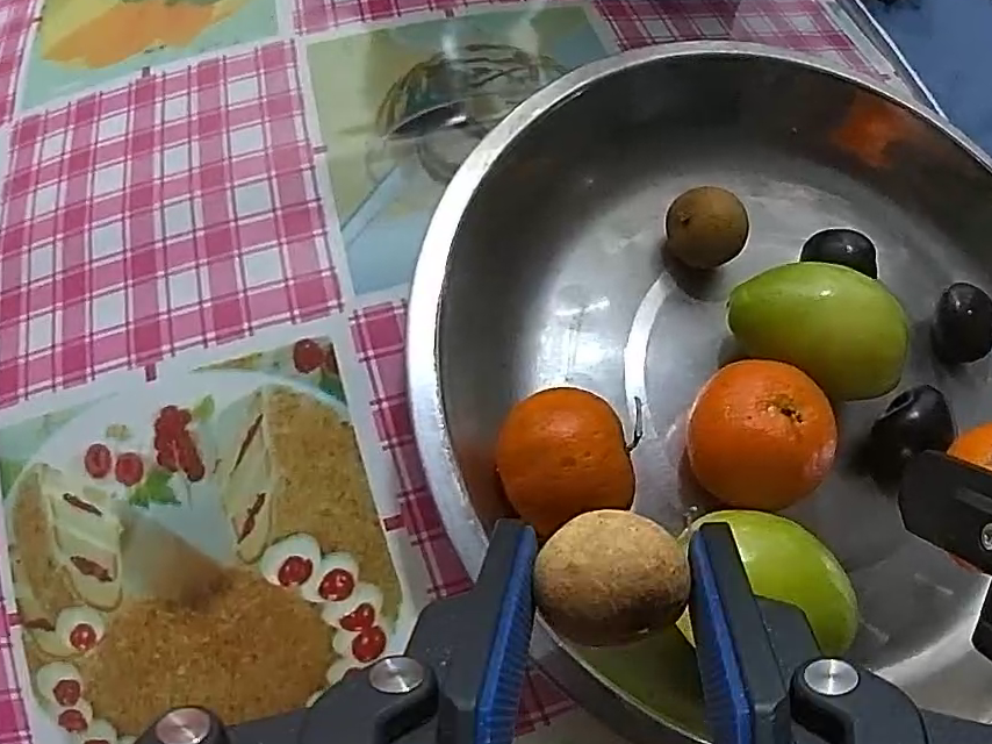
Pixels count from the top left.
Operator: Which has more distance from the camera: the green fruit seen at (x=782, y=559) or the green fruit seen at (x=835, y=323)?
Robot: the green fruit seen at (x=835, y=323)
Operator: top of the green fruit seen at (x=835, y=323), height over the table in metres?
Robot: 0.038m
